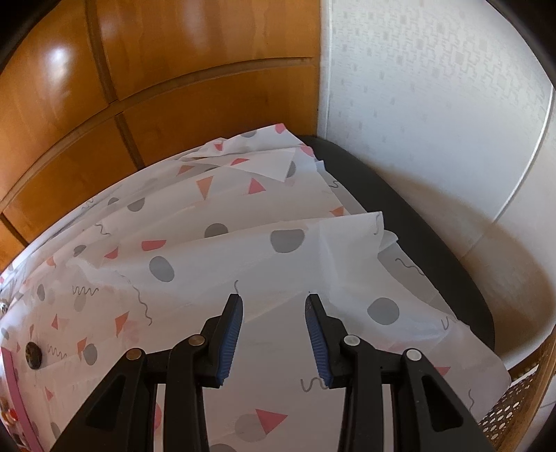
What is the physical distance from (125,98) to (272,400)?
1.457 ft

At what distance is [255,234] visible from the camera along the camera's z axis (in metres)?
0.194

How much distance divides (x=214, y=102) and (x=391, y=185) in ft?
1.133

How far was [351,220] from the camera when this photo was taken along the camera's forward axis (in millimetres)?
195

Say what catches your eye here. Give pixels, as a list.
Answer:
- cane chair (514, 400)

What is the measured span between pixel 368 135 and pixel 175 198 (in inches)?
13.55

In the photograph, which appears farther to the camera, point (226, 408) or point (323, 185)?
point (323, 185)

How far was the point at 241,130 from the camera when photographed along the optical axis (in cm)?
37.0

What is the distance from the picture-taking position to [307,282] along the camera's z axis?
0.200 m

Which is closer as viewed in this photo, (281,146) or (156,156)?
(281,146)

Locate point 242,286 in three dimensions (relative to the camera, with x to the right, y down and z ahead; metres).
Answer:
(-0.030, 0.043, 0.204)

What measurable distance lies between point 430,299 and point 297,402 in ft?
0.599

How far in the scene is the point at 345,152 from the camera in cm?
37.4

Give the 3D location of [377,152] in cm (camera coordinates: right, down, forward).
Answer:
(18.9, -16.3, 33.0)

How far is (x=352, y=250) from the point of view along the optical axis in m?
0.189

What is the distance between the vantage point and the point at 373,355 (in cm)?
6.5

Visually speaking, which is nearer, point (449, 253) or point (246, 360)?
point (246, 360)

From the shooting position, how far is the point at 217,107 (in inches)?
12.46
